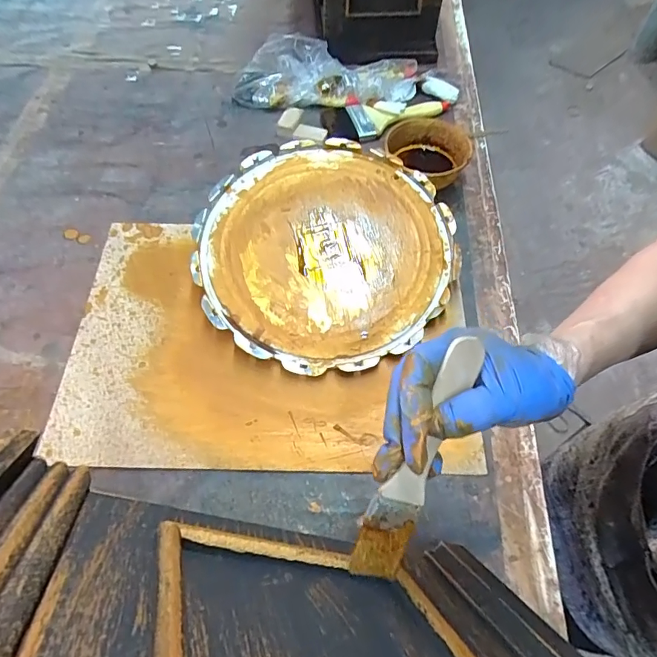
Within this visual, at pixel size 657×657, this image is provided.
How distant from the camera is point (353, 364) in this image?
1.607ft

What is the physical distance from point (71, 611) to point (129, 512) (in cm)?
8.0

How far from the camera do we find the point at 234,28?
2.642 ft

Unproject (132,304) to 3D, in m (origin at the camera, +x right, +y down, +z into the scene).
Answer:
(-0.232, -0.028, 0.543)

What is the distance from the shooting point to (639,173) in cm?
145.4

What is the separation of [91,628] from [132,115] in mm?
747

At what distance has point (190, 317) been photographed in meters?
0.539

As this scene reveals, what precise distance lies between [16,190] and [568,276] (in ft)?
4.526

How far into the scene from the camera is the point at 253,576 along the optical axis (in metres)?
0.224

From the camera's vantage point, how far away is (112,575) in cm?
18.8

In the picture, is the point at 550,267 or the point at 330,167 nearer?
the point at 330,167

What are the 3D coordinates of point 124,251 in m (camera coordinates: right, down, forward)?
(-0.260, -0.098, 0.582)

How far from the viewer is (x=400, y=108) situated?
69.9 centimetres

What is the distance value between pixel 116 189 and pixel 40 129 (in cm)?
20.5

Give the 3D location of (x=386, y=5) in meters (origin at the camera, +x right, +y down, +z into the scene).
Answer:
(0.086, -0.481, 0.680)

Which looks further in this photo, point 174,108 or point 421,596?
point 174,108

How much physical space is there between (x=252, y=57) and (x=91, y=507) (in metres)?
0.748

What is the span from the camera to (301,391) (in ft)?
1.596

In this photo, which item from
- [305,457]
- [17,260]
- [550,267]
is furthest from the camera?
[550,267]

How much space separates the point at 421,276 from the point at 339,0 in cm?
45.0

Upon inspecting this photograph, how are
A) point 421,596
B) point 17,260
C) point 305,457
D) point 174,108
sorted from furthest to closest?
point 174,108 > point 17,260 > point 305,457 > point 421,596

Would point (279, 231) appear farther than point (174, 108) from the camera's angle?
No

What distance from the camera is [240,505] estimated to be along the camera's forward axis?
439 mm
